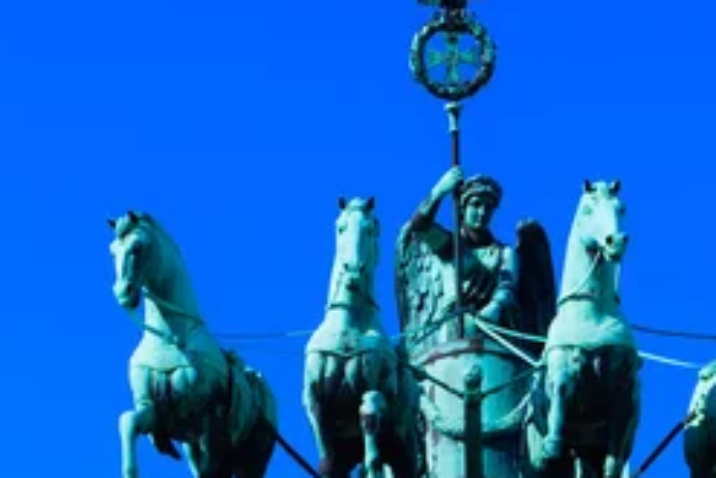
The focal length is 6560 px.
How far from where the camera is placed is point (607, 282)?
155 feet

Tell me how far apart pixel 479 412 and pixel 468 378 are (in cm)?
41

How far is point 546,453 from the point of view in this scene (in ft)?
155

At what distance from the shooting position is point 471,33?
52531 mm

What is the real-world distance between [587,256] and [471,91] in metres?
5.56

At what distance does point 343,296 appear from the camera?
4732 centimetres

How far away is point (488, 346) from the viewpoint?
168ft

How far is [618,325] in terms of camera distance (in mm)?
47281

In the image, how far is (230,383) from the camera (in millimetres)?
47672

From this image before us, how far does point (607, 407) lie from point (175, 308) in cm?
319

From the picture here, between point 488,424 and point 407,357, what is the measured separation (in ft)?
5.67

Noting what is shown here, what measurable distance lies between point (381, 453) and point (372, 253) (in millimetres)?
1460

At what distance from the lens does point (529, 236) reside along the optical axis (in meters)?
52.3

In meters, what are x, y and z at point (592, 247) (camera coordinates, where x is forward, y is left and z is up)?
(47.20, -1.69, -0.06)

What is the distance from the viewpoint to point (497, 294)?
51.9m

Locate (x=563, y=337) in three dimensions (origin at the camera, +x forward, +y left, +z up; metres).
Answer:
(47.26, -1.48, -0.71)

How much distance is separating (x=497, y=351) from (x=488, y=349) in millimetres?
95

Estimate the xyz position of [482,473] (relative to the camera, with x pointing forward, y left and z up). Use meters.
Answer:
(48.22, -0.92, -1.73)
